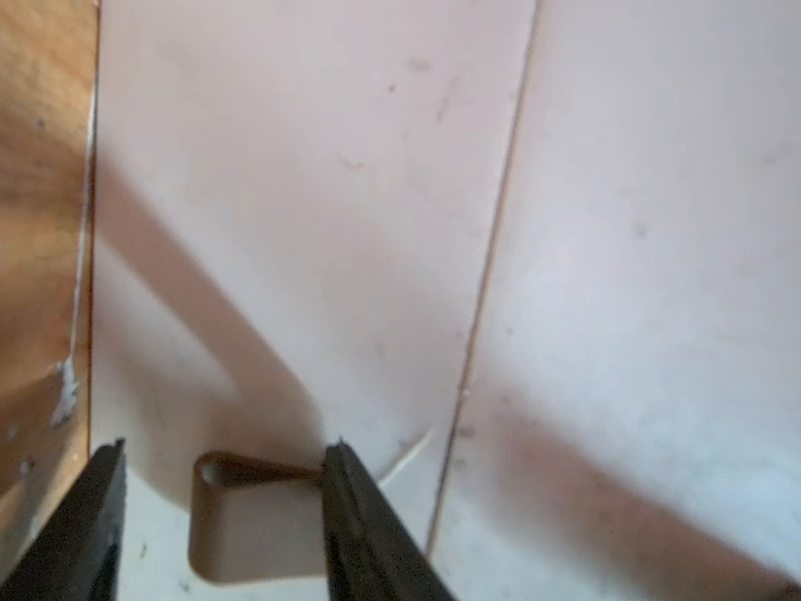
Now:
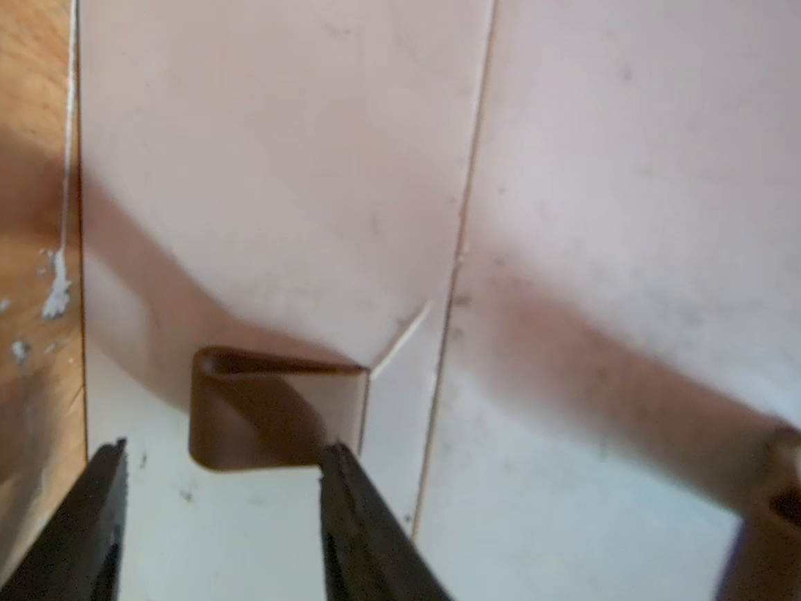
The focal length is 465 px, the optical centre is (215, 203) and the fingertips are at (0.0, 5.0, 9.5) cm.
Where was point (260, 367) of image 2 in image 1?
[261, 474]
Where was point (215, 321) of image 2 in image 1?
[219, 426]
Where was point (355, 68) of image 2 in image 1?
[367, 209]
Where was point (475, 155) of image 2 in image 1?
[483, 295]
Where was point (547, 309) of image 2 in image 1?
[552, 448]
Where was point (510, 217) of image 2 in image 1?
[517, 358]
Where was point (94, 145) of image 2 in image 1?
[108, 257]
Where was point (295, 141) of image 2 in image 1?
[305, 270]
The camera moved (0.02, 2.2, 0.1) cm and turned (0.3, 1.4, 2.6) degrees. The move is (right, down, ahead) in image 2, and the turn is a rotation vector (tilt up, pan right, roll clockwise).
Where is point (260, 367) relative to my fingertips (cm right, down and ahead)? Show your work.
Match in image 1: (261, 474)
Lens distortion: small
Without the rotation = (261, 474) rotated by (-0.3, -1.4, -2.6) degrees = (262, 474)
Disparity in y = 474 - 367 = 107 px
Pixels from centre = 474 - 203 = 271 px
Depth = (focal length · move down - pixels from centre · move ahead) / disparity = (465 · 2.2 - 271 · 0.1) / 107 = (1023 - 27.1) / 107 = 995.9 / 107 = 9.3 cm
Right of the camera ≈ 0.9 cm
Down from the camera ≈ 3.1 cm
From the fingertips = (right, down, depth) - fingertips = (0.9, 3.1, 9.3) - (0.0, 5.0, 9.5) = (0.9, -1.9, -0.2) cm
Between the fingers? no
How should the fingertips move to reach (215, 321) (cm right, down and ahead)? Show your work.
Match in image 1: (219, 426)
Lens distortion: small
Without the rotation = (219, 426) rotated by (-0.3, -1.4, -2.6) degrees = (218, 429)
Disparity in y = 429 - 321 = 108 px
Pixels from centre = 429 - 203 = 226 px
Depth = (focal length · move down - pixels from centre · move ahead) / disparity = (465 · 2.2 - 226 · 0.1) / 108 = (1023 - 22.6) / 108 = 1000.4 / 108 = 9.3 cm
Right of the camera = (x - centre x) · depth / focal length = (215 - 215) · 9.3 / 465 = 0.0 cm
Down from the camera = (y - centre y) · depth / focal length = (321 - 203) · 9.3 / 465 = 2.4 cm
From the fingertips = (right, down, depth) - fingertips = (0.0, 2.4, 9.3) - (0.0, 5.0, 9.5) = (0.0, -2.6, -0.2) cm
Between the fingers? no
